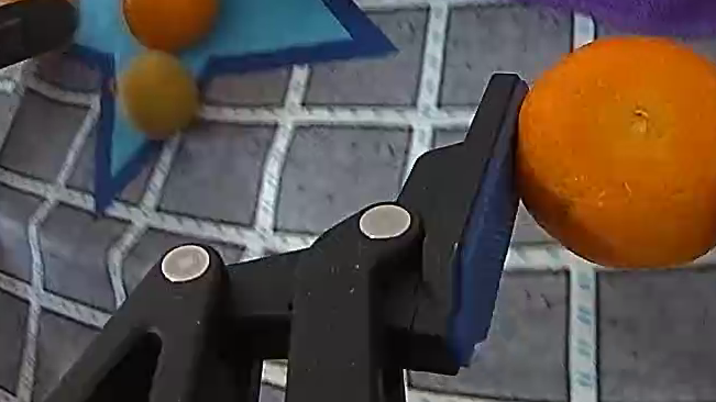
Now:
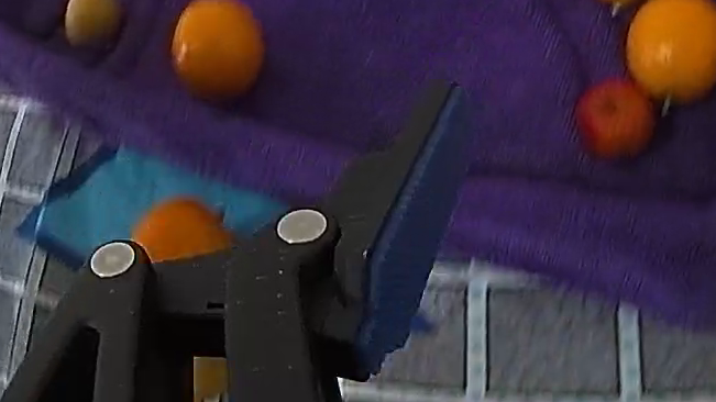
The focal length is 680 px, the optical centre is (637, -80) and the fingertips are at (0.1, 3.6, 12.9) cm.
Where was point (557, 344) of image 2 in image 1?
[510, 55]
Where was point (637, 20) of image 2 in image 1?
out of view
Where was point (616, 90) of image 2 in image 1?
out of view
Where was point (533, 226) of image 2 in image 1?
out of view
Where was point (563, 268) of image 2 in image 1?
out of view
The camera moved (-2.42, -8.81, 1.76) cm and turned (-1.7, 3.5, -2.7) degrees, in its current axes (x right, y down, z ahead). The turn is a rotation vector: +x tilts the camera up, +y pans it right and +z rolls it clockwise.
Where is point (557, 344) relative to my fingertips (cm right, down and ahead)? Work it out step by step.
In image 1: (510, 55)
Lens distortion: too large to triangulate
Depth by eye ≈ 15.9 cm
Right of the camera ≈ -2.2 cm
Down from the camera ≈ 11.6 cm
Offset = (right, down, depth) - fingertips = (-2.2, 11.6, 15.9) - (0.1, 3.6, 12.9) = (-2.3, 8.0, 3.0) cm
Would closing now pinch that exact spot? no
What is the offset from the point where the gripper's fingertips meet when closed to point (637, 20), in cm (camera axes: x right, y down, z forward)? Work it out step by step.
In image 1: out of view, so can't triangulate
Depth by eye ≈ 20.0 cm
Right of the camera = (x - centre x) × depth / focal length = (637 - 637) × 20.0 / 680 = 0.0 cm
Down from the camera = (y - centre y) × depth / focal length = (20 - (-80)) × 20.0 / 680 = 2.9 cm
Offset = (right, down, depth) - fingertips = (0.0, 2.9, 20.0) - (0.1, 3.6, 12.9) = (-0.1, -0.7, 7.1) cm
Would closing now pinch that exact spot? no
